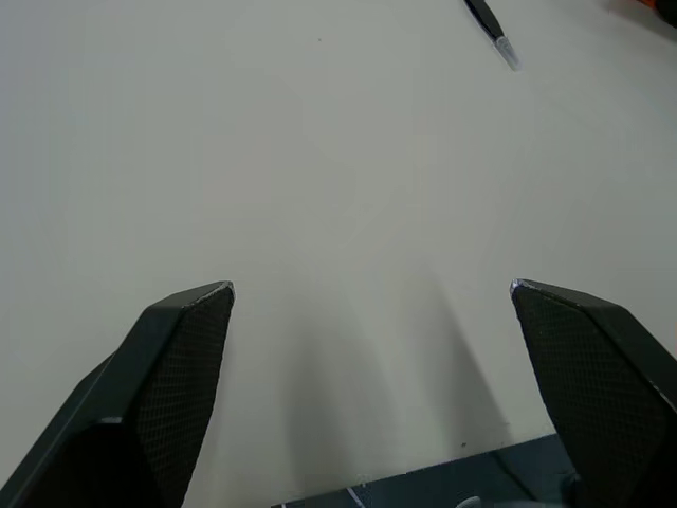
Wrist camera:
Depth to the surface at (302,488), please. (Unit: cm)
11.4
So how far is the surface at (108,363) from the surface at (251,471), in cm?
6.9
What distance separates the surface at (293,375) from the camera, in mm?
131
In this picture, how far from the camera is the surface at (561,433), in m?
0.079
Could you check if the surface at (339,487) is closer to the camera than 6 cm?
No.
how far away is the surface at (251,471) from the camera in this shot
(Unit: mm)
114
